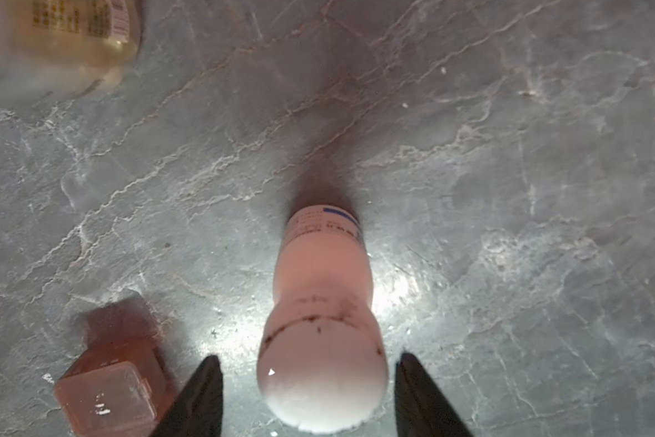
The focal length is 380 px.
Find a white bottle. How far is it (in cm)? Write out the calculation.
Position in the image: (323, 366)
Edges: (264, 329), (370, 311)
Size in the image = √((370 - 264)² + (329 - 311)²) = 108 px
Real size ≈ 2.7 cm
Depth = focal length · real size / size in the image = 380 · 2.7 / 108 = 9.5 cm
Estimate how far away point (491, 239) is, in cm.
15.6
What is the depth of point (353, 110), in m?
0.148
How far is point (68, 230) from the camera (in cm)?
16.6
